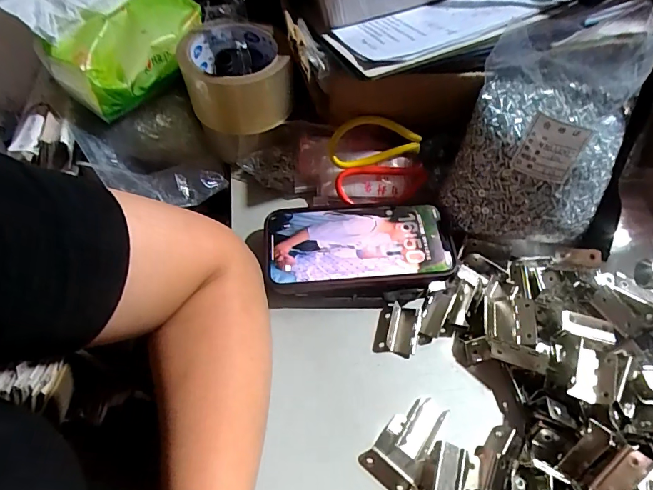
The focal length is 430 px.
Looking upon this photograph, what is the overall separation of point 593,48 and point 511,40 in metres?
0.078

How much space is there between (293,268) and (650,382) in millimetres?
271

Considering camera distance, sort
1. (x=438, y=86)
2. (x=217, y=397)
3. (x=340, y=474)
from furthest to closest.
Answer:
(x=438, y=86), (x=340, y=474), (x=217, y=397)

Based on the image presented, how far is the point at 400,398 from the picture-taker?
1.057 feet

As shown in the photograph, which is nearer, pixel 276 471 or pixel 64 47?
pixel 276 471

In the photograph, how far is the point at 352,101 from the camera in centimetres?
38.8

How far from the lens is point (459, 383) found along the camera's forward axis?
0.330 m

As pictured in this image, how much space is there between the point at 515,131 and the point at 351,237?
155 millimetres

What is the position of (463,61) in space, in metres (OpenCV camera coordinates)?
(0.108, -0.145, 0.329)

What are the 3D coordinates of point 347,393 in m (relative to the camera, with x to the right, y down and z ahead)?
(0.017, 0.114, 0.327)

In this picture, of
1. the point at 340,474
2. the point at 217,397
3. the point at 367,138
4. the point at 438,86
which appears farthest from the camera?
the point at 367,138

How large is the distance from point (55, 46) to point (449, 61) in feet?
1.055

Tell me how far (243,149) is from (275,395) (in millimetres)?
244

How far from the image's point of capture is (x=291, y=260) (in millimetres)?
358

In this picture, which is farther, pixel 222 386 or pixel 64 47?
pixel 64 47

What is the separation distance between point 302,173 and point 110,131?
0.186 metres

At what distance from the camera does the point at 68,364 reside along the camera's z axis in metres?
0.637

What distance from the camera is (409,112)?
394mm

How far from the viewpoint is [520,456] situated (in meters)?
0.301

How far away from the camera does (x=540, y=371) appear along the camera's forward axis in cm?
30.7

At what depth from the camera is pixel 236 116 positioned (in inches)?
14.95

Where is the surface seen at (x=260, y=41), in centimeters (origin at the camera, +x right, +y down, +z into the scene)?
(-5.9, -18.4, 39.1)

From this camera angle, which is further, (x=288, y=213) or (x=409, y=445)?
(x=288, y=213)
